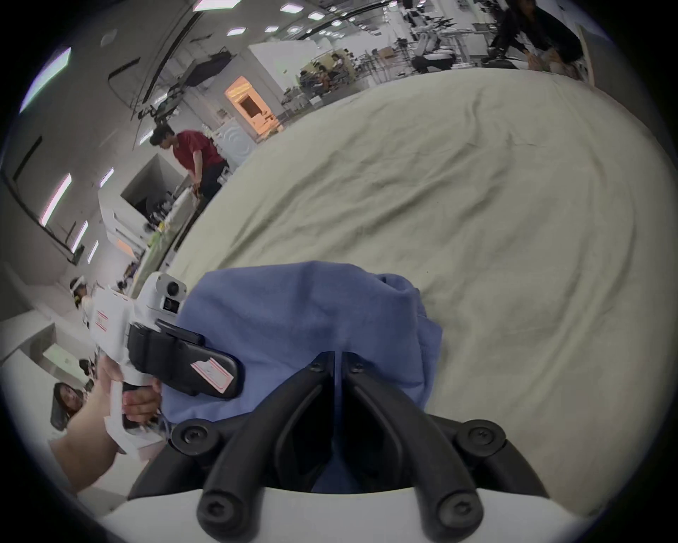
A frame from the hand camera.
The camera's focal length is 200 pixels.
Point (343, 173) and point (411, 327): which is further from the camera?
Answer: Point (343, 173)
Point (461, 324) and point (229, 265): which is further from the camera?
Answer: Point (229, 265)
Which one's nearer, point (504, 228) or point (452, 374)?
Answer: Point (452, 374)
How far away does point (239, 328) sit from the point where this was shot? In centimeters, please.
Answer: Roughly 12.3 cm
